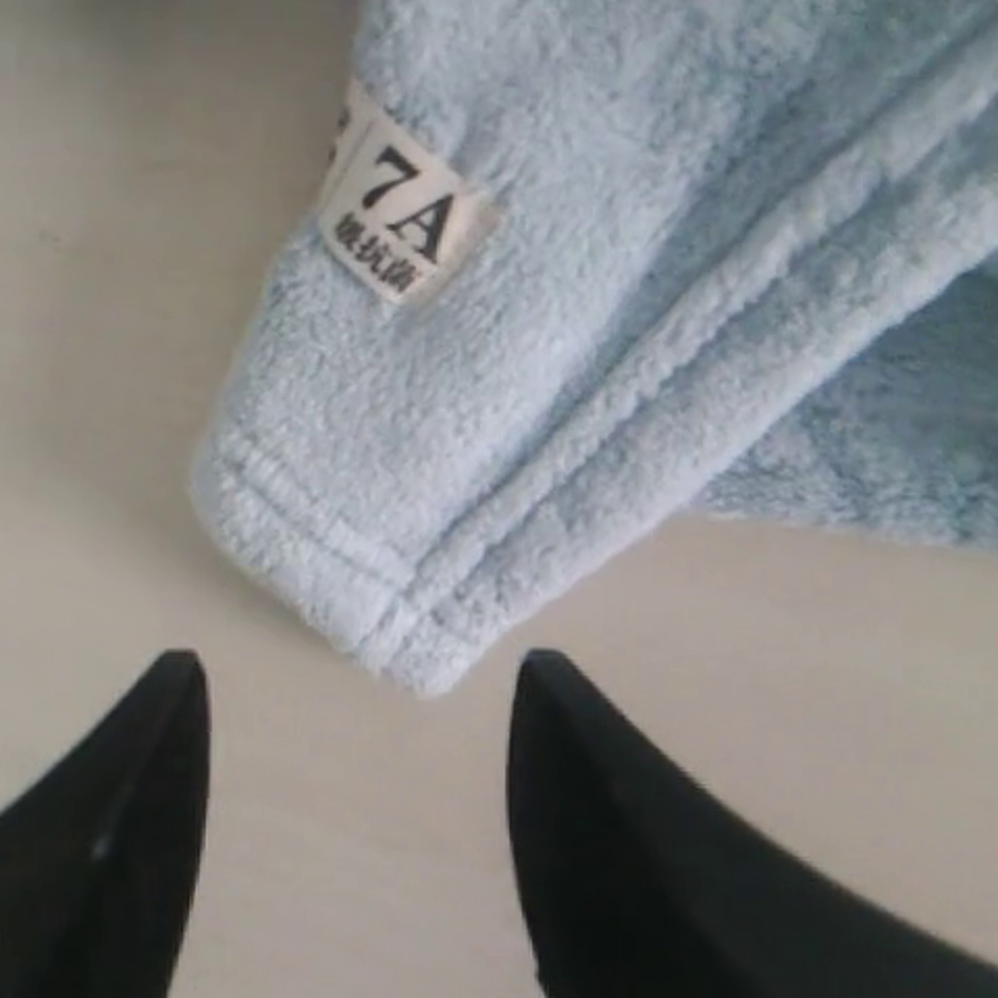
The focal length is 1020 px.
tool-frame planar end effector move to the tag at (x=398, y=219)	0.2 inches to the right; 2.0 inches up
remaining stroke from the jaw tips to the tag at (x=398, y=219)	2.0 inches
